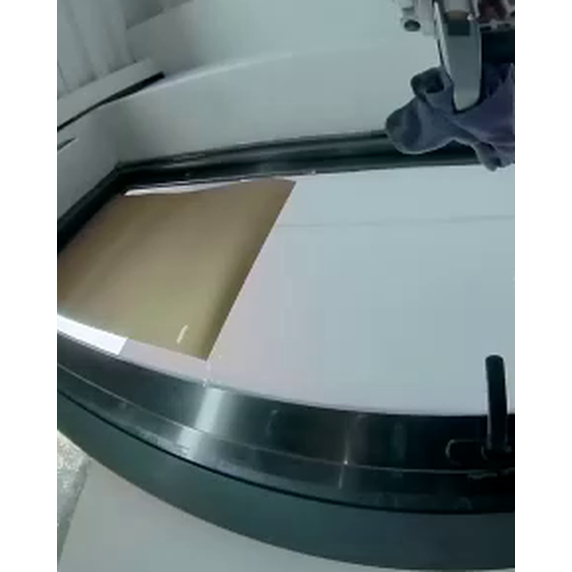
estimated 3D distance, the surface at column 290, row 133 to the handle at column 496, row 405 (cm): 94.1
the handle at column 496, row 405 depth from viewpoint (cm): 29.4
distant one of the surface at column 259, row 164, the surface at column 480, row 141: surface at column 259, row 164
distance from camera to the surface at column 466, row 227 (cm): 56.6
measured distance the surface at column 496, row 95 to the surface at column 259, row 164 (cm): 90.2
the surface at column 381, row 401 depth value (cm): 43.2
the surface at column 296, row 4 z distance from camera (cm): 94.6
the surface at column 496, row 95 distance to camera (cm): 17.3
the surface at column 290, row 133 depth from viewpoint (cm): 92.5
